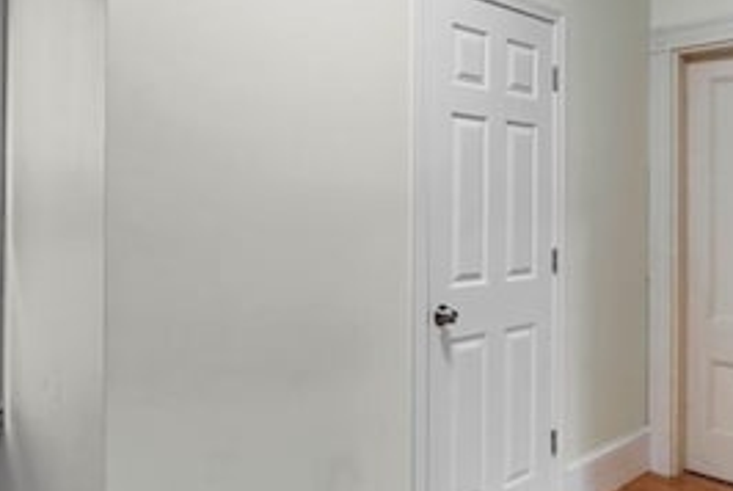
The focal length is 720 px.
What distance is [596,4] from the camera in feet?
9.98

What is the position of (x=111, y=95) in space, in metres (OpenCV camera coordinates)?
(-0.59, -0.36, 1.72)

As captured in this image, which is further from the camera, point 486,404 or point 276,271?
point 486,404

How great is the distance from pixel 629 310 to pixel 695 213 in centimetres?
58

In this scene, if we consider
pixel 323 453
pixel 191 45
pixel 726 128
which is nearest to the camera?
pixel 191 45

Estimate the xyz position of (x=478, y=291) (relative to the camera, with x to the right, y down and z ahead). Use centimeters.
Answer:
(41, 16, 260)

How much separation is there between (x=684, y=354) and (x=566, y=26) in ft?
5.60

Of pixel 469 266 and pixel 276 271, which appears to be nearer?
pixel 276 271

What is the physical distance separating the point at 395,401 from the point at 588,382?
1.18 metres

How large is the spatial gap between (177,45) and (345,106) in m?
0.54

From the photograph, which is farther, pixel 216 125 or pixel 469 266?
pixel 469 266

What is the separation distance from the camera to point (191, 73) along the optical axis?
5.99 feet

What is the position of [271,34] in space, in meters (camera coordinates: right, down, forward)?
(-0.25, -0.58, 1.95)

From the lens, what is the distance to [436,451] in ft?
8.16

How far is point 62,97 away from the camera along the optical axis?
1.98 metres

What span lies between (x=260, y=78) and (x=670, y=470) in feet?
9.03

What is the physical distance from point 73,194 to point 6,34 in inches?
36.6

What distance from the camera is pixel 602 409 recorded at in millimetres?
3212

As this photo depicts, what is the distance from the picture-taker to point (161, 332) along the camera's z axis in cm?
183

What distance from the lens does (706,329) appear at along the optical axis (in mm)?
3372

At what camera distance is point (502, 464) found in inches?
108

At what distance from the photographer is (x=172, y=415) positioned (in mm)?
1867

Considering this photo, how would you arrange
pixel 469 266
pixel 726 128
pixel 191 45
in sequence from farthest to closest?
pixel 726 128
pixel 469 266
pixel 191 45
